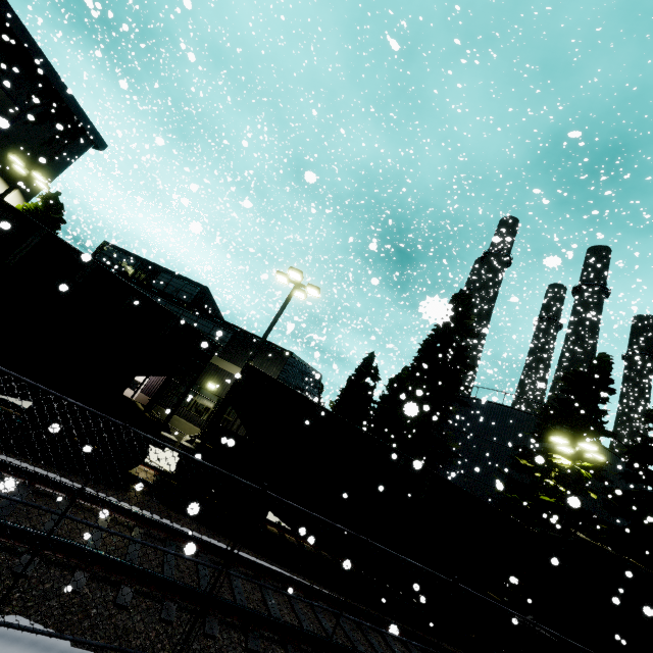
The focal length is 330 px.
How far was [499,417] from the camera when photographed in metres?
25.6

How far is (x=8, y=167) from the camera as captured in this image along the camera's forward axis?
20.0m

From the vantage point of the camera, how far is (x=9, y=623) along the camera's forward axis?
10.7 ft

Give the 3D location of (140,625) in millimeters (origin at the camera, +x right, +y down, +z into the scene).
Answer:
(-2413, 3880, 4230)

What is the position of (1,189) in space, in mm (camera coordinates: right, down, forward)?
(-21228, -8964, 21328)

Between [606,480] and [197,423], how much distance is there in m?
22.7

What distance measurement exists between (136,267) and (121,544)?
2559 centimetres

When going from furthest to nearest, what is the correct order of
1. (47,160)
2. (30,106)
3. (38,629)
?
(47,160) → (30,106) → (38,629)

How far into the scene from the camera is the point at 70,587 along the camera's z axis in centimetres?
405

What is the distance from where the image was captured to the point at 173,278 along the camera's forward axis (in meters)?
26.3

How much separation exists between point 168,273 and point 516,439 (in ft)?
97.9

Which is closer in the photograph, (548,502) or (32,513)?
(32,513)

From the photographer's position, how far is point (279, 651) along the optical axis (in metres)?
5.17

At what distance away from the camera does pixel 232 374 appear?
19.4m

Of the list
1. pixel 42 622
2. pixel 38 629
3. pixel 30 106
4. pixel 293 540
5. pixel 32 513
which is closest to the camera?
pixel 38 629

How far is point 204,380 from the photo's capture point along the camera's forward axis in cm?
1934

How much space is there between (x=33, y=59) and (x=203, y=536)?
92.3 ft

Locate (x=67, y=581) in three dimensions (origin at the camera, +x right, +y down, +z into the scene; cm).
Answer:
(-335, 330, 423)

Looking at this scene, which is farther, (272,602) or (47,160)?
(47,160)

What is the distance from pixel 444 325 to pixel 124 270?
26.2 meters

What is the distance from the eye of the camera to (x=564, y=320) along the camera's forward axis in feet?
13.3

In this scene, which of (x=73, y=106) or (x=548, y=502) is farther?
(x=73, y=106)

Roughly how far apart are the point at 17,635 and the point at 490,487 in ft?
86.3
